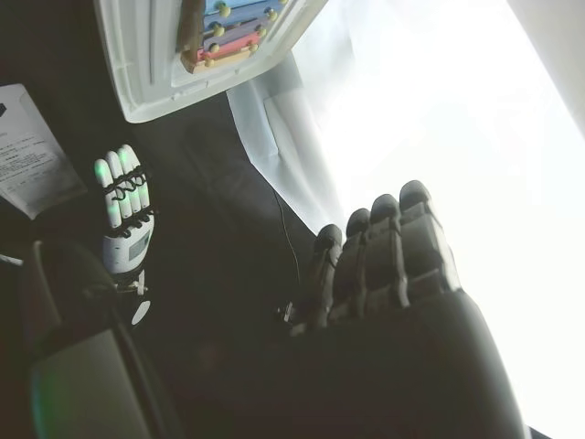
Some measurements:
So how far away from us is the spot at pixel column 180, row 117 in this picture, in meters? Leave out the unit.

0.746

